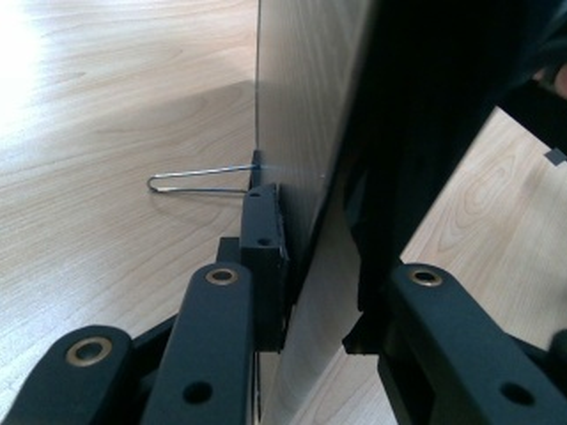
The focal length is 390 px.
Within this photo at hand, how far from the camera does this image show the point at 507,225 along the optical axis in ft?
1.291

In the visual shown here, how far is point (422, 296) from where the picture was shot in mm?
71

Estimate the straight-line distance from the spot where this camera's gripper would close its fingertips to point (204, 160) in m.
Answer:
0.184

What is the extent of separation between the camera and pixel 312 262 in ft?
0.237

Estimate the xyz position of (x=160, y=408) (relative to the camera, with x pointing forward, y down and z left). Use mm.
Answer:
(47, 25, 16)

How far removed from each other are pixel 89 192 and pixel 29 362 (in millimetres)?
101

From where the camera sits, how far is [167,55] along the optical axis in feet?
1.094

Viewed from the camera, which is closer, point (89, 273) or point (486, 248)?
point (89, 273)

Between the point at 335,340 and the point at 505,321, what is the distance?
0.285 meters

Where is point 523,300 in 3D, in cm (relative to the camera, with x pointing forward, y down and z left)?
(33.5, 7.4, -20.2)

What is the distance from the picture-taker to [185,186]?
0.853 ft

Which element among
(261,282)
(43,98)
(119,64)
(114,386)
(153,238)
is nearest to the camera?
(114,386)

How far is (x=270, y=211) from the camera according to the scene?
9.9cm

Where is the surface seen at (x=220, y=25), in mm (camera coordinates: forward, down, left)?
(399, -196, 66)

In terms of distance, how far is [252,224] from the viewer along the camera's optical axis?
9.2cm

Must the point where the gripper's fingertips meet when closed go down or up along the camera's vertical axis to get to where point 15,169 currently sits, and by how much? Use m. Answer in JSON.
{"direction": "up", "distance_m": 0.028}

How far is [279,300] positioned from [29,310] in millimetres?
157

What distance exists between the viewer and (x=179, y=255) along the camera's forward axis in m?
0.228

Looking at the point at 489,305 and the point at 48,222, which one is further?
the point at 489,305

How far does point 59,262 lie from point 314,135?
0.599 feet

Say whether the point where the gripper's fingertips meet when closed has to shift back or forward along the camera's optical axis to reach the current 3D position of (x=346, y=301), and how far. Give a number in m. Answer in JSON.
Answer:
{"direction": "back", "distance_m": 0.037}

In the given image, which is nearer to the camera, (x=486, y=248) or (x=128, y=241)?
(x=128, y=241)

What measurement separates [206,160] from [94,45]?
141 millimetres

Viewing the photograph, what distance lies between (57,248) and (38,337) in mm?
48

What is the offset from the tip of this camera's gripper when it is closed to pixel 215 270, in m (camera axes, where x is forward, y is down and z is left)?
(-0.035, 0.010, 0.017)

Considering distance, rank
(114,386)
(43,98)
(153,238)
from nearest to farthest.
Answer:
(114,386), (153,238), (43,98)

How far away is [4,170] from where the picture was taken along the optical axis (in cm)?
21.3
